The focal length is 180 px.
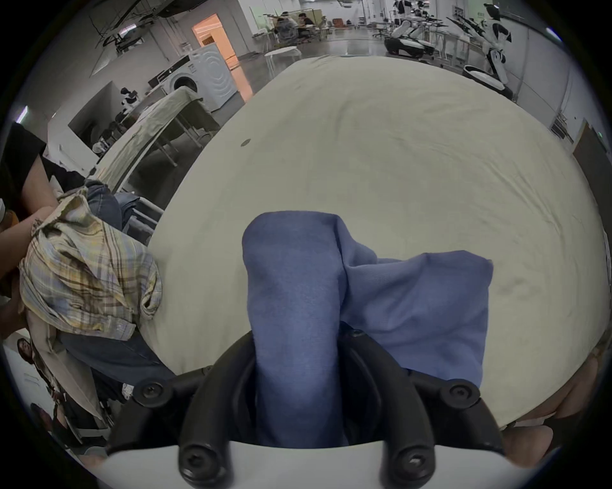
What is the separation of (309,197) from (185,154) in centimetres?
181.8

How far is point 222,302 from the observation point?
17.9cm

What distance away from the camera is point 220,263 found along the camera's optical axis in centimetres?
20.0

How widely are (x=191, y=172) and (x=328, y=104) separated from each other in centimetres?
32.0

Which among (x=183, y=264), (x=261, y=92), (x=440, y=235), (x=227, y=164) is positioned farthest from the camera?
(x=261, y=92)

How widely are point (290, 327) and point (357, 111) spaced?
1.209ft

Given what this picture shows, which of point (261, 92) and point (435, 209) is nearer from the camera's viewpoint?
point (435, 209)

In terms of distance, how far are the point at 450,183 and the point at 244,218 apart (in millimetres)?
277

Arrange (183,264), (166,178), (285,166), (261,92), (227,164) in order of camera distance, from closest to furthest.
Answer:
1. (183,264)
2. (285,166)
3. (227,164)
4. (261,92)
5. (166,178)

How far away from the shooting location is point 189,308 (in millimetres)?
184

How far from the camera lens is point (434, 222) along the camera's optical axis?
0.169m

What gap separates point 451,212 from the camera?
167mm

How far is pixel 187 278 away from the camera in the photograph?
20.2cm

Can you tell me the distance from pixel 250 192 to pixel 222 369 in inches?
8.70

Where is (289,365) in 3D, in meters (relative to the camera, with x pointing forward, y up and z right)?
(0.070, -0.054, -0.008)

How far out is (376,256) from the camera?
0.164 metres

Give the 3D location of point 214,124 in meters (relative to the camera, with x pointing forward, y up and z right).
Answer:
(1.132, 0.973, -0.743)

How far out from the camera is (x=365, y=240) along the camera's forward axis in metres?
0.179

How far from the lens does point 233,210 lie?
0.757 ft

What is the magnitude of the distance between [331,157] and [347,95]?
0.769ft

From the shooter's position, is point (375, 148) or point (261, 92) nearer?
point (375, 148)

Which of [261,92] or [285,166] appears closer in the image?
[285,166]

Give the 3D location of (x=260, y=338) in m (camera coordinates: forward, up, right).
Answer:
(0.078, -0.046, -0.022)
